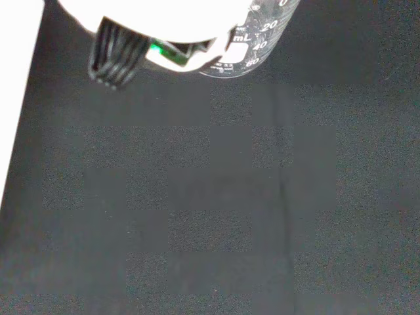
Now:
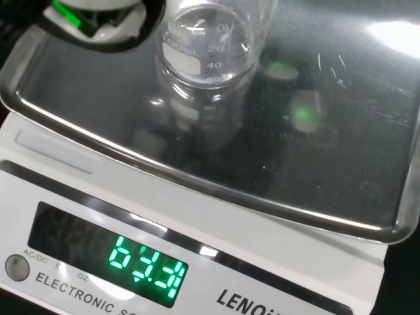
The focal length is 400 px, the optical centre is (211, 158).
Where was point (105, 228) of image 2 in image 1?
out of view
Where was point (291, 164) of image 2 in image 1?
out of view
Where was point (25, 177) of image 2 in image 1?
out of view
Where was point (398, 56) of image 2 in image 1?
out of view
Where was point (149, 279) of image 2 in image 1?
out of view
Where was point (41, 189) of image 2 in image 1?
out of view
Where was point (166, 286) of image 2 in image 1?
out of view
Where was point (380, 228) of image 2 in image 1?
out of view
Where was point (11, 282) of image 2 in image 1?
out of view
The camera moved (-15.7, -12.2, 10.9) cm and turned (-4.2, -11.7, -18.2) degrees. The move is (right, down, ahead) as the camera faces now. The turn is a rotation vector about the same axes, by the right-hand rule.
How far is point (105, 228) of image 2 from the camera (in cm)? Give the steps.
Match in image 1: out of view, so can't triangulate
Depth by eye ≈ 19.2 cm
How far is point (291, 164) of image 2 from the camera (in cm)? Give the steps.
Match in image 1: out of view, so can't triangulate
Depth by eye ≈ 17.9 cm
